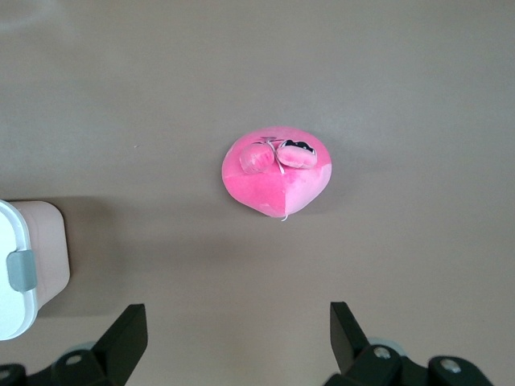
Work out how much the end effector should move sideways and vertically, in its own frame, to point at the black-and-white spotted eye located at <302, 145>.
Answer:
Right by 7.6cm; up by 9.7cm.
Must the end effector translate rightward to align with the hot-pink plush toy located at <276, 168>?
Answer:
Yes.
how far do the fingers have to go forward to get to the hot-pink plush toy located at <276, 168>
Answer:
Around 29.9cm.
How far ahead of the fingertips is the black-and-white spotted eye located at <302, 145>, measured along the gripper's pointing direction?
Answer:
Around 29.5cm.
